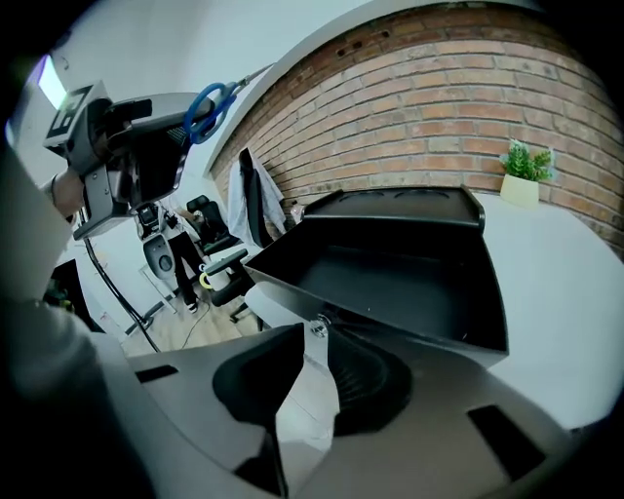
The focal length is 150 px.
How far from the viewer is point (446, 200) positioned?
6.19 inches

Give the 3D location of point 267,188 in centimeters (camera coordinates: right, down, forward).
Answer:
(-29.9, -40.8, 91.6)

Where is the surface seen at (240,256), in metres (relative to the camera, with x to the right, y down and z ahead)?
(-0.389, 0.038, 0.747)

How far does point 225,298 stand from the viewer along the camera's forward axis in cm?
82.8

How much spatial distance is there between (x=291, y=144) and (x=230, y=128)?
0.658m

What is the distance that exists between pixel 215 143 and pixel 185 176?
143.1 centimetres

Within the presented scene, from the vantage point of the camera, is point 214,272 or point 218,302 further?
point 218,302

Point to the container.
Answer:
(390, 282)

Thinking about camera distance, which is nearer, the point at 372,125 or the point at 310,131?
the point at 372,125

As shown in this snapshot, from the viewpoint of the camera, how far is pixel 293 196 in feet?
3.294

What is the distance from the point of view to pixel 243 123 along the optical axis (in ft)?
2.974

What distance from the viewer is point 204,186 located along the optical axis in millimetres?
2087

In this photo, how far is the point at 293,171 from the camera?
2.876 feet

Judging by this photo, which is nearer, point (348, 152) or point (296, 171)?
point (348, 152)

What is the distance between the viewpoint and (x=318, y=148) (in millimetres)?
678

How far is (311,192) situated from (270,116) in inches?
22.83

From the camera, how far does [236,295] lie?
86.9 centimetres

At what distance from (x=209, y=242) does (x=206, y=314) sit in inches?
45.56
